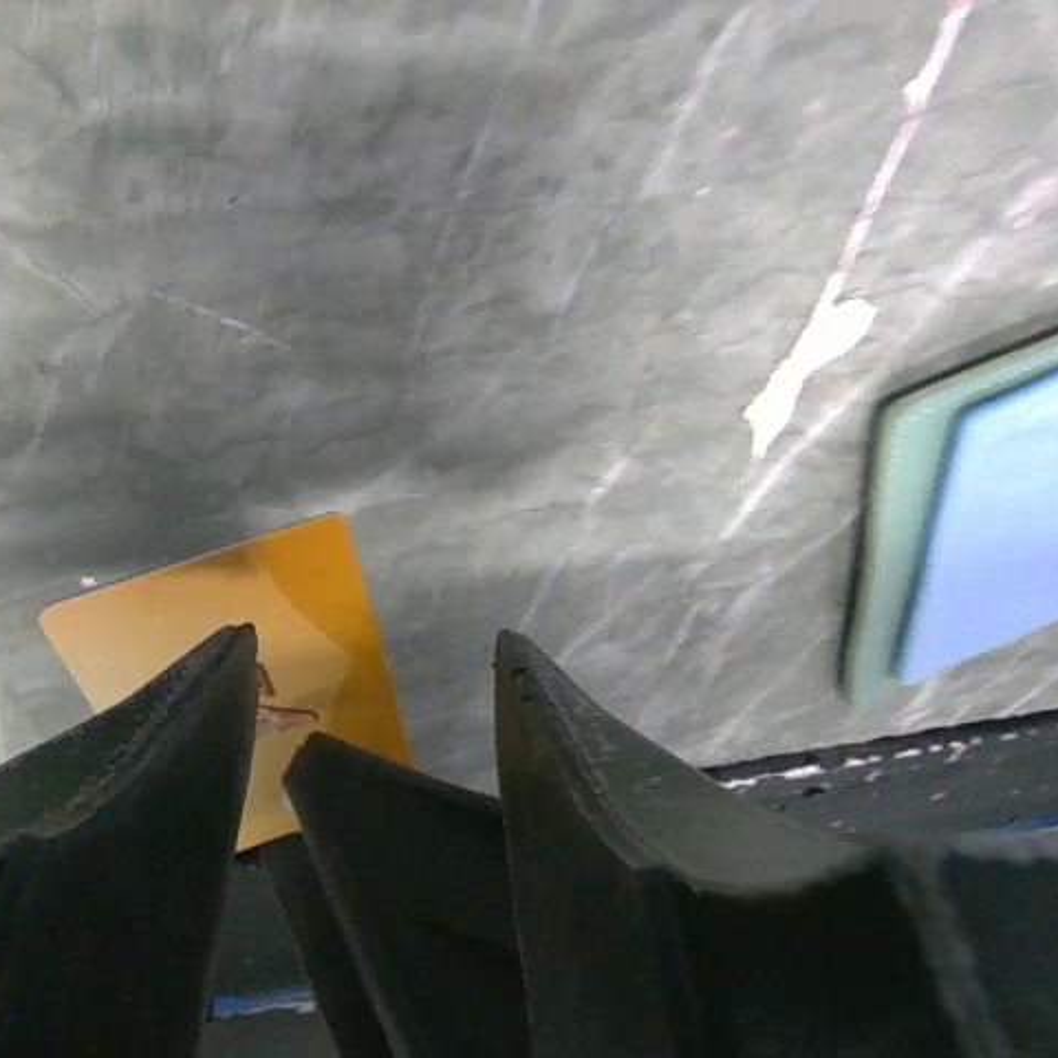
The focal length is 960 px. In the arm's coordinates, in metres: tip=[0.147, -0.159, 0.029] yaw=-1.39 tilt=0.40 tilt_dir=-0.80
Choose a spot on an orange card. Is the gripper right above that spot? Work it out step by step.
Orange card: pixel (281, 585)
Going straight down, the gripper lands at: (331, 551)
Gap right in the image ≈ -0.009 m
Gap up in the image ≈ -0.006 m
Image right, in the arm's axes = (cos(yaw), sin(yaw)) = (cos(-1.39), sin(-1.39)) = (0.180, -0.984)
Image up, in the arm's axes = (-sin(yaw), cos(yaw)) = (0.984, 0.180)
Move = gap right × image right + gap up × image up = -0.009 × (0.180, -0.984) + (-0.006) × (0.984, 0.180) = (-0.008, 0.008) m
Goal = tip + move = (0.147, -0.159) + (-0.008, 0.008) = (0.139, -0.151) m
Distance to move = √((-0.008)² + 0.008²) = 0.011 m
Lined up (within 0.02 m)? 0.011 < 0.02, so yes
